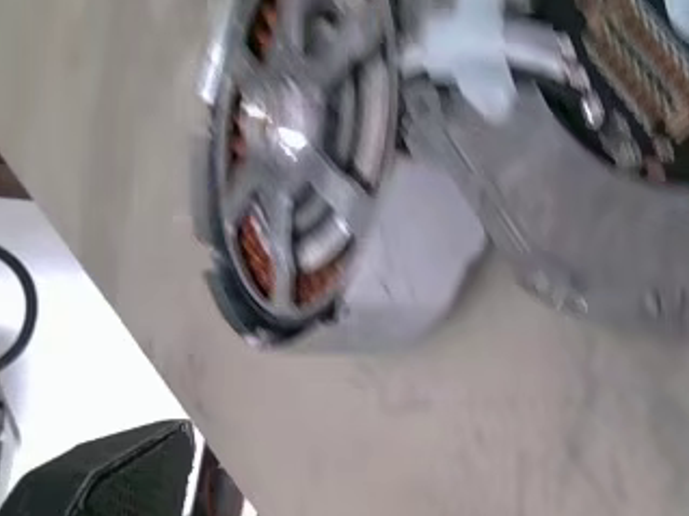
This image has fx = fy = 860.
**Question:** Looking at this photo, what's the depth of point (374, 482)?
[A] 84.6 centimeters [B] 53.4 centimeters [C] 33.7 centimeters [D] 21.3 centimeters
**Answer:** [D]

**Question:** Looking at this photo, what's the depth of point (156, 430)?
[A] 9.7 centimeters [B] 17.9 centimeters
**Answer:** [A]

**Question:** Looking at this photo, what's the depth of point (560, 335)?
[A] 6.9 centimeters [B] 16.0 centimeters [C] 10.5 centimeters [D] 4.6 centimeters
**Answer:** [B]

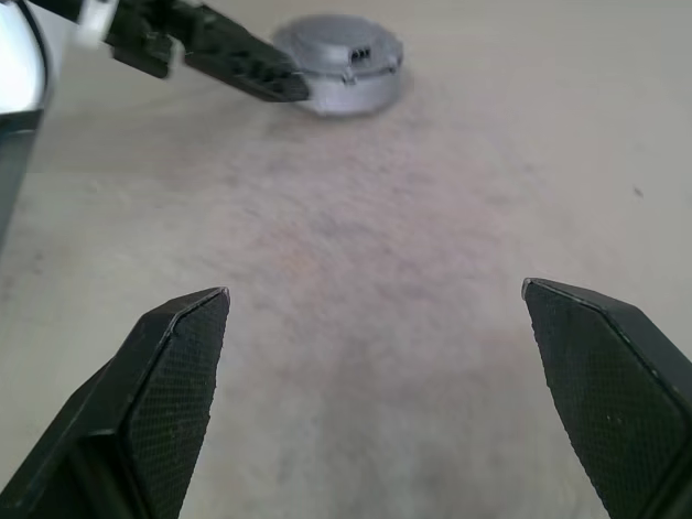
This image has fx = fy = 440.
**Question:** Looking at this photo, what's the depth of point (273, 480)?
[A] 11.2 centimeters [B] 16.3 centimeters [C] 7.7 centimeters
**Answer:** [B]

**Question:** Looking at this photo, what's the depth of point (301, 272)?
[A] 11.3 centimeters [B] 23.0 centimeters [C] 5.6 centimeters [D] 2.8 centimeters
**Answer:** [B]

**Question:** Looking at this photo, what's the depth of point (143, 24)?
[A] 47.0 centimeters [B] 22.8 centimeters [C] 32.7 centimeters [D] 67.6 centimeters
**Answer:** [B]

